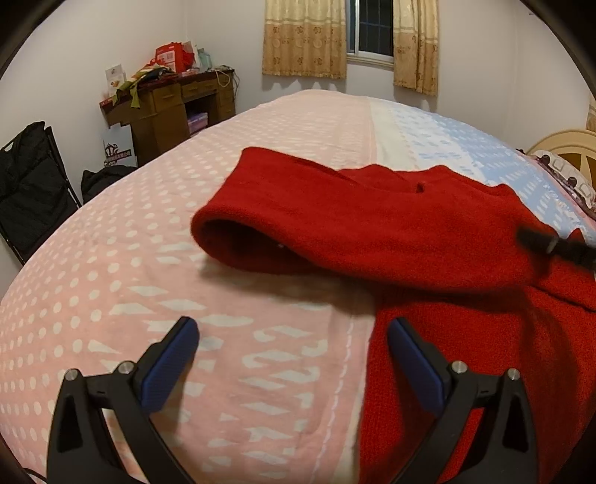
which farther pixel (197, 86) or pixel (400, 379):
Pixel (197, 86)
which farther pixel (384, 149) or pixel (397, 307):
Pixel (384, 149)
which farther pixel (236, 82) or pixel (406, 297):
Pixel (236, 82)
depth at pixel (457, 275):
10.5 cm
real distance pixel (384, 149) to pixel (197, 86):
176.0 cm
